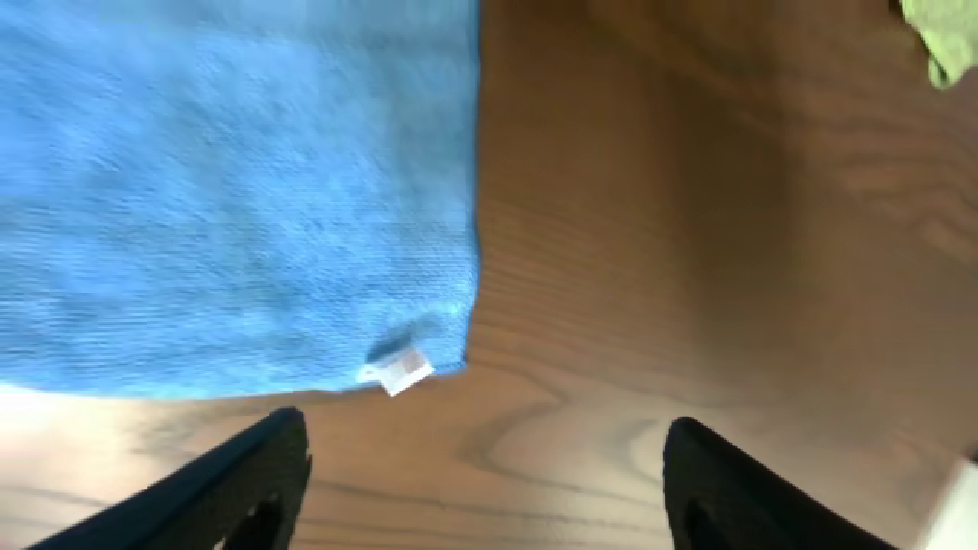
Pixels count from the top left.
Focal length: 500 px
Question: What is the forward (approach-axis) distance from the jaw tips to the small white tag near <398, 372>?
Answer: 0.11m

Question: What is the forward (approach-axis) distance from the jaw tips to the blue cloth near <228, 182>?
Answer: 0.11m

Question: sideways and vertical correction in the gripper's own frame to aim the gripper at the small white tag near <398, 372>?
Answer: 0.04m to the left, 0.06m down

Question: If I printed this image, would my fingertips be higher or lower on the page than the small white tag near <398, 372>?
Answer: Lower

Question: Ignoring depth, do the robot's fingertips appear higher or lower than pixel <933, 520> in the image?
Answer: Higher

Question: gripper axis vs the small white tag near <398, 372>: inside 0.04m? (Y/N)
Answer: N

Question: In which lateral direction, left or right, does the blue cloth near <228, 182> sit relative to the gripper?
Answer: Left

